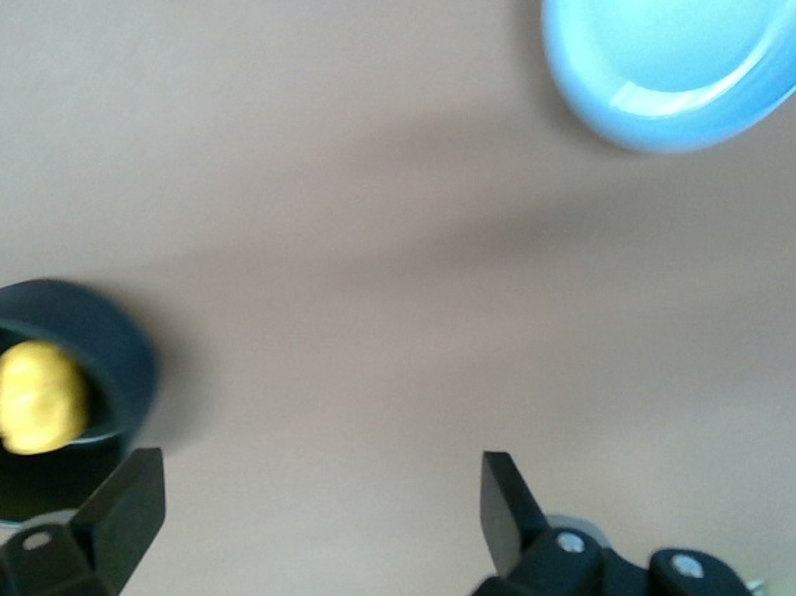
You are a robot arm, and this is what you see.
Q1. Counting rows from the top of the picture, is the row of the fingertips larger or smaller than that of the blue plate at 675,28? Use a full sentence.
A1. The row number is larger for the fingertips.

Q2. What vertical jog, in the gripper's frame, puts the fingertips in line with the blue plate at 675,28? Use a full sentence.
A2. The TCP, moving up or down in gripper coordinates to center on the blue plate at 675,28, needs to go 0.196 m up.

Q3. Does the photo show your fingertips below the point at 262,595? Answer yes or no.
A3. No.

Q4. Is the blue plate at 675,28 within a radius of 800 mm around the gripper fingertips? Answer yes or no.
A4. yes

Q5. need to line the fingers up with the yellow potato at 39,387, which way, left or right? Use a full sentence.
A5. Aligning the TCP with the yellow potato at 39,387 requires a shift to the left.

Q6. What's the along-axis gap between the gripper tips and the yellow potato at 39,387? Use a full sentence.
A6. Looking down the gripper's axis, the fingertips are behind the yellow potato at 39,387 by 0.200 m.

